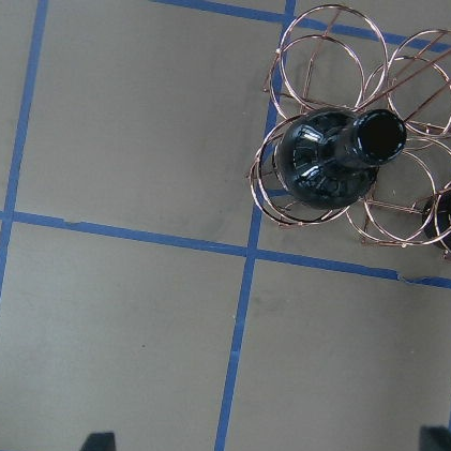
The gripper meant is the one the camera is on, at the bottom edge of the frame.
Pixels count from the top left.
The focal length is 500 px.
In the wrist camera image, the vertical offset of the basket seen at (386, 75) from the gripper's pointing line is 20 centimeters up.
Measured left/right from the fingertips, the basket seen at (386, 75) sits 14 centimeters to the right.
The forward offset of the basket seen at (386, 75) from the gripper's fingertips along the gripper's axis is 33 centimeters.
